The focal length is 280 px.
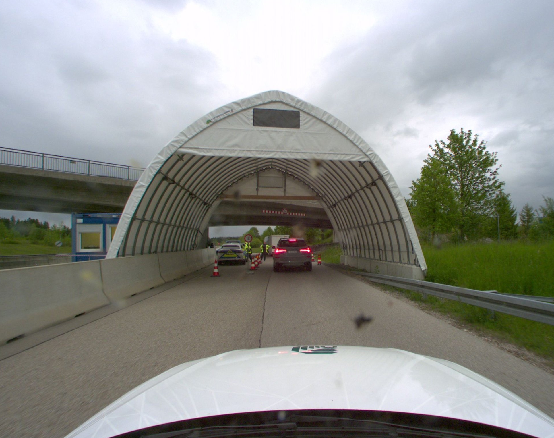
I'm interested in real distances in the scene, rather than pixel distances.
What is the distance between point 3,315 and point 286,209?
1145 inches

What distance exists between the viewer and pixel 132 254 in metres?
10.8

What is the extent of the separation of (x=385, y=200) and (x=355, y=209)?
3.92 m

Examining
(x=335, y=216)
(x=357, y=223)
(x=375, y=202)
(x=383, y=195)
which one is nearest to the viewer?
(x=383, y=195)

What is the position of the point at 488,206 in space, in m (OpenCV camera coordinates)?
(17.80, -1.05, 21.48)

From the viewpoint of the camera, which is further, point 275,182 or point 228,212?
point 228,212

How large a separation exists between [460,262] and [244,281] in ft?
26.6

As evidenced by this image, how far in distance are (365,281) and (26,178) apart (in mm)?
24431

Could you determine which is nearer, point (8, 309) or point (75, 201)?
point (8, 309)

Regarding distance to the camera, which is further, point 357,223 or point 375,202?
point 357,223

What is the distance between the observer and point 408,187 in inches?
794

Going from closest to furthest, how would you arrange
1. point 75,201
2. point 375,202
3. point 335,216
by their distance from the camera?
point 375,202 < point 335,216 < point 75,201

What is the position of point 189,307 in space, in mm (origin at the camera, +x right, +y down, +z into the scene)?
(-2009, 2060, 6698)

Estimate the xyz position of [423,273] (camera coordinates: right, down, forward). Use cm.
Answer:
(542, 197, 955)

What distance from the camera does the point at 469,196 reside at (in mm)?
21508

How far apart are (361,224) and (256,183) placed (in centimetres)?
821

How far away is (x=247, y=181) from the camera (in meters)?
19.9

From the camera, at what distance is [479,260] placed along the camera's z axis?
8.33 m

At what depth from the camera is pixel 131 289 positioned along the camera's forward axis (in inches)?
345

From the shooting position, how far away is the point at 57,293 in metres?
6.20

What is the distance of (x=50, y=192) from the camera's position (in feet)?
77.6

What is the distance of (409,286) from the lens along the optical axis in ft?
23.8

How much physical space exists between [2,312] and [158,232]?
788cm
